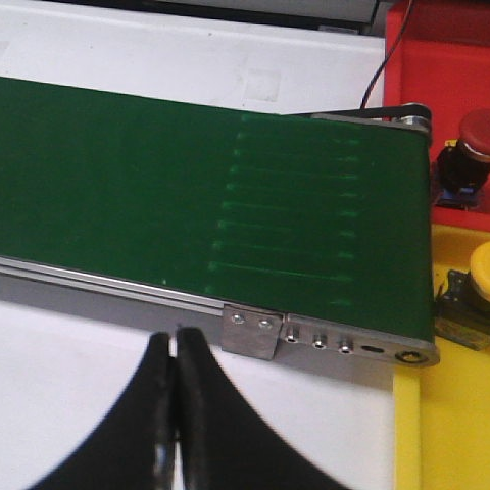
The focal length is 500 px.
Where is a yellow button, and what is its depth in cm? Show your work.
Pixel: (486, 257)
Edges: (485, 243), (485, 299)
Apparent span = 299 − 243 = 56 px
True span ≈ 3.1 cm
Distance from the camera = focal length × true span ÷ apparent span = 500 × 3.1 ÷ 56 = 27.7 cm
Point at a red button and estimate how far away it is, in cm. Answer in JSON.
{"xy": [482, 125], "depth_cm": 32.5}
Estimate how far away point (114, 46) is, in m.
0.515
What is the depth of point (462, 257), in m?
0.353
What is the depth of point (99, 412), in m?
0.321
